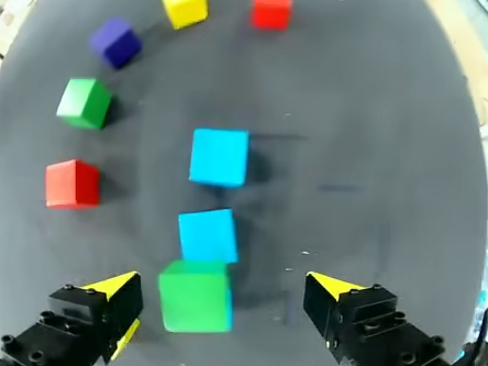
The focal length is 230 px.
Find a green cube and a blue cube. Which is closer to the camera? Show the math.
Green cube: at (193, 287), depth: about 9.4 cm
Blue cube: at (220, 150), depth: about 12.8 cm
Compare the depths: 9.4 < 12.8
Closer to the camera: green cube
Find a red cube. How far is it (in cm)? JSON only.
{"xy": [74, 179], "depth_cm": 12.8}
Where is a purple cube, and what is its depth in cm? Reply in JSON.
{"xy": [115, 42], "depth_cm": 13.6}
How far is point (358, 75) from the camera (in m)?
0.162
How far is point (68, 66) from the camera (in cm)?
16.5
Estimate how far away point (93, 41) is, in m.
0.134
